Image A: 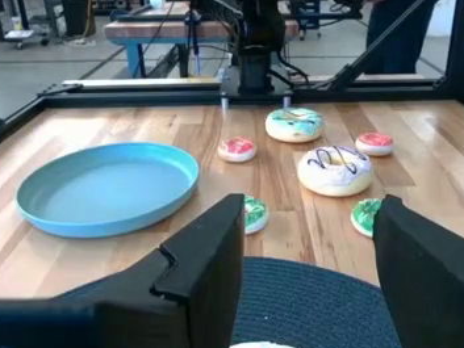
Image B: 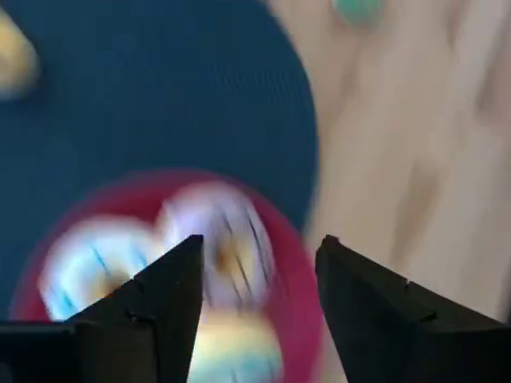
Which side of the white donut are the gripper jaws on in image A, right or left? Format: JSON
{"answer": "left"}

